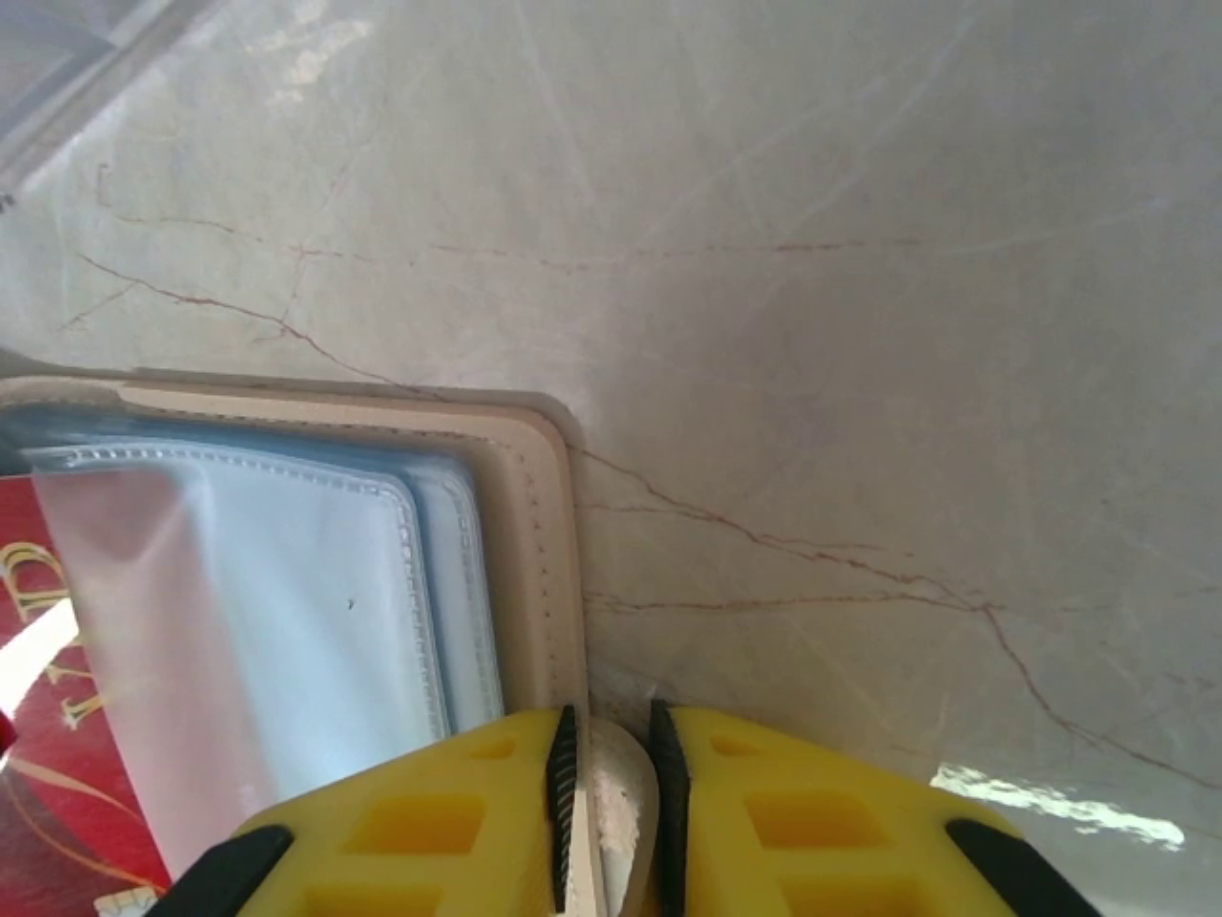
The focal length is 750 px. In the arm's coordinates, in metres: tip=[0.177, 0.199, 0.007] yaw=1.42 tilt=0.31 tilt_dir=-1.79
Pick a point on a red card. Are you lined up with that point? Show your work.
Red card: at (58, 765)
Where the gripper would land: (613, 744)
Error right in the image ≈ -0.086 m
Error up in the image ≈ -0.019 m
Image right, in the arm's axes = (cos(yaw), sin(yaw)) = (cos(1.42), sin(1.42)) = (0.150, 0.989)
Image up, in the arm's axes = (-sin(yaw), cos(yaw)) = (-0.989, 0.150)
Move = error right · image right + error up · image up = -0.086 · (0.150, 0.989) + (-0.019) · (-0.989, 0.150) = (0.006, -0.088) m
Target = tip + move = (0.177, 0.199) + (0.006, -0.088) = (0.183, 0.111) m
Distance to move = √(0.006² + (-0.088)²) = 0.088 m
Lined up (within 0.02 m)? 0.088 ≥ 0.02, so no
